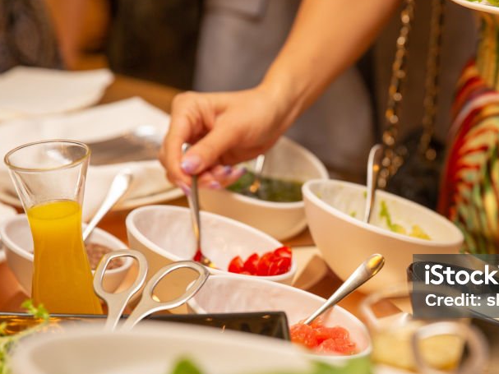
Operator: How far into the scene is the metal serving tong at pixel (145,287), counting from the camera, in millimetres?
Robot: 966 millimetres.
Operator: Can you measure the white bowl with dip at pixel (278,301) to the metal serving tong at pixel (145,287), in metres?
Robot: 0.122 metres.
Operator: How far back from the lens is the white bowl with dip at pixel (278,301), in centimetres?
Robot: 101.8 centimetres.
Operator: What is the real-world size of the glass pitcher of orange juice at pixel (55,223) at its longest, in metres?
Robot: 0.146 metres.
